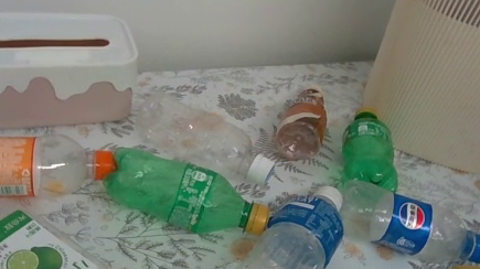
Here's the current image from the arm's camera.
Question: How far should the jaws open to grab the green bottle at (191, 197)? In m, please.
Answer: In reality, the green bottle at (191, 197) is 0.060 m wide.

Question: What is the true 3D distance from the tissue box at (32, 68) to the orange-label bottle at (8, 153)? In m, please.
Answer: A straight line from the tissue box at (32, 68) to the orange-label bottle at (8, 153) would be 0.106 m long.

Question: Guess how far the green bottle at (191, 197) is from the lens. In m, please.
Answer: The distance from the camera to the green bottle at (191, 197) comes out to 0.403 m.

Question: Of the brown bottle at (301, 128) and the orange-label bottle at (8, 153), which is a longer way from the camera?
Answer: Between the brown bottle at (301, 128) and the orange-label bottle at (8, 153), the object deeper in the scene is the brown bottle.

